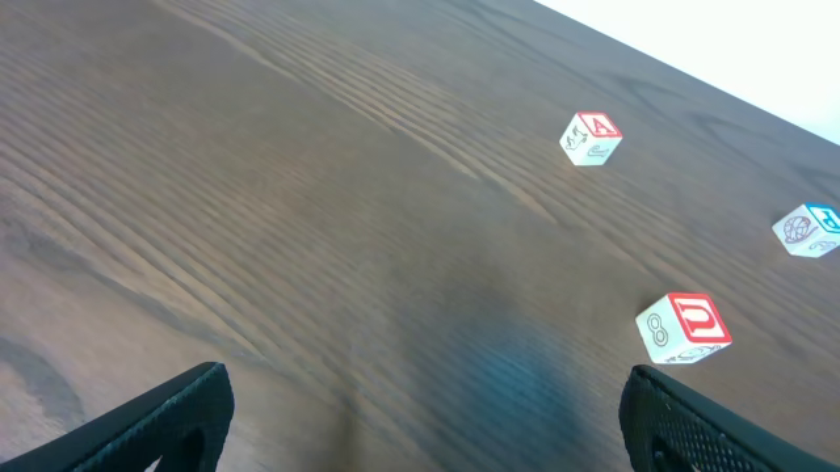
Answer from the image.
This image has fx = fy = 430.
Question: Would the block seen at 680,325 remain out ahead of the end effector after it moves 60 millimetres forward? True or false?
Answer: True.

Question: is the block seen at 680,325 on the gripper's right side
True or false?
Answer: True.

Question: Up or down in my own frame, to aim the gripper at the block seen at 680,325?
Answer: Down.

